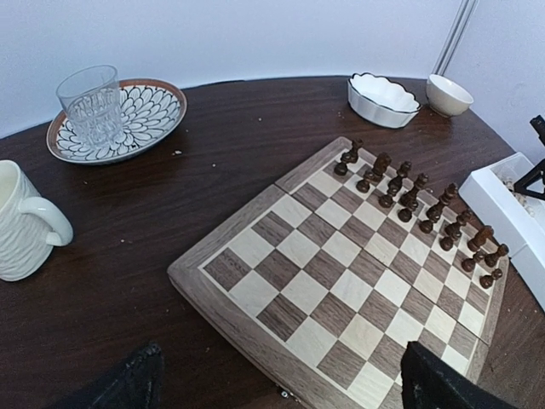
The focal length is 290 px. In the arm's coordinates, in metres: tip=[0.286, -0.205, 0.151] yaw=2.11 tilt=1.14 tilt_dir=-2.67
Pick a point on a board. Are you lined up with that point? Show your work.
Board: at (318, 285)
Going straight down, the gripper lands at: (258, 392)
Error right in the image ~ 0.046 m
Error up in the image ~ 0.089 m
Image right, in the arm's axes = (cos(yaw), sin(yaw)) = (cos(2.11), sin(2.11)) = (-0.513, 0.858)
Image up, in the arm's axes = (-sin(yaw), cos(yaw)) = (-0.858, -0.513)
Move = error right * image right + error up * image up = 0.046 * (-0.513, 0.858) + 0.089 * (-0.858, -0.513) = (-0.100, -0.006) m
Target = tip + move = (0.286, -0.205) + (-0.100, -0.006) = (0.186, -0.211) m
Distance to move = sqrt((-0.100)**2 + (-0.006)**2) = 0.100 m
Lined up (within 0.02 m)? 0.100 >= 0.02, so no
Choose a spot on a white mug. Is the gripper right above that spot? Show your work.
White mug: at (35, 226)
Going straight down, the gripper lands at: (258, 392)
Error right in the image ~ -0.228 m
Error up in the image ~ 0.102 m
Image right, in the arm's axes = (cos(yaw), sin(yaw)) = (cos(2.11), sin(2.11)) = (-0.513, 0.858)
Image up, in the arm's axes = (-sin(yaw), cos(yaw)) = (-0.858, -0.513)
Move = error right * image right + error up * image up = -0.228 * (-0.513, 0.858) + 0.102 * (-0.858, -0.513) = (0.029, -0.248) m
Target = tip + move = (0.286, -0.205) + (0.029, -0.248) = (0.315, -0.453) m
Distance to move = sqrt(0.029**2 + (-0.248)**2) = 0.250 m
Lined up (within 0.02 m)? 0.250 >= 0.02, so no
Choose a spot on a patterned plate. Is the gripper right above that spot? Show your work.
Patterned plate: at (154, 106)
Going straight down, the gripper lands at: (258, 392)
Error right in the image ~ -0.184 m
Error up in the image ~ 0.358 m
Image right, in the arm's axes = (cos(yaw), sin(yaw)) = (cos(2.11), sin(2.11)) = (-0.513, 0.858)
Image up, in the arm's axes = (-sin(yaw), cos(yaw)) = (-0.858, -0.513)
Move = error right * image right + error up * image up = -0.184 * (-0.513, 0.858) + 0.358 * (-0.858, -0.513) = (-0.213, -0.342) m
Target = tip + move = (0.286, -0.205) + (-0.213, -0.342) = (0.073, -0.547) m
Distance to move = sqrt((-0.213)**2 + (-0.342)**2) = 0.403 m
Lined up (within 0.02 m)? 0.403 >= 0.02, so no
